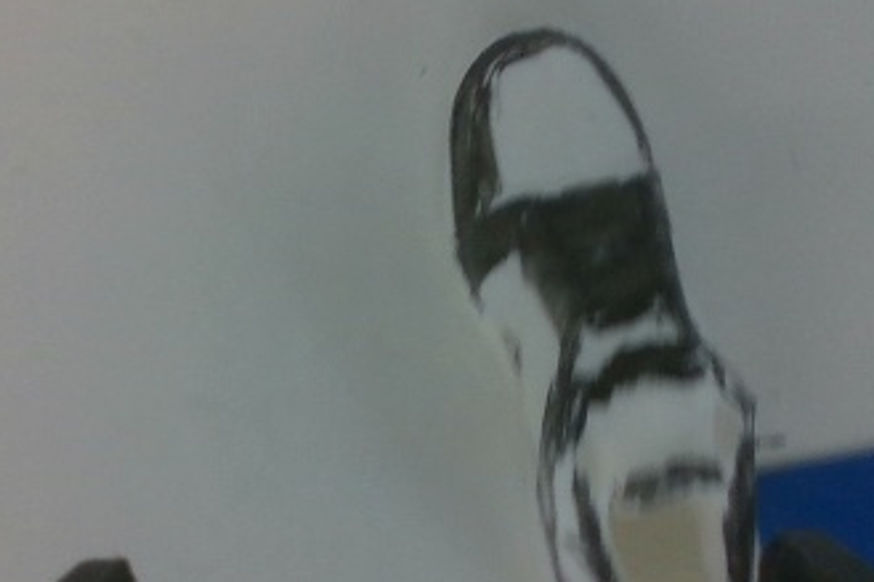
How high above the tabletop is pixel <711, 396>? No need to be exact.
Its height is 7 cm.

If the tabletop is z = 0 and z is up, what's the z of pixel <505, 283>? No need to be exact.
It's 4 cm up.

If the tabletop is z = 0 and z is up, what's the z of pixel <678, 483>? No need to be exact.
It's 7 cm up.

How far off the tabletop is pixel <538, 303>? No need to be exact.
Its height is 5 cm.

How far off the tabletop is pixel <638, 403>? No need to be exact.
It's 7 cm up.

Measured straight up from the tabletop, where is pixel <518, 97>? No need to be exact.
It's 4 cm up.

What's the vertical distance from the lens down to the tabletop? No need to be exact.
It's 32 cm up.

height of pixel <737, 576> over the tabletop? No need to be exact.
Its height is 6 cm.

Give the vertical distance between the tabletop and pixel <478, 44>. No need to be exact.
Its height is 0 cm.

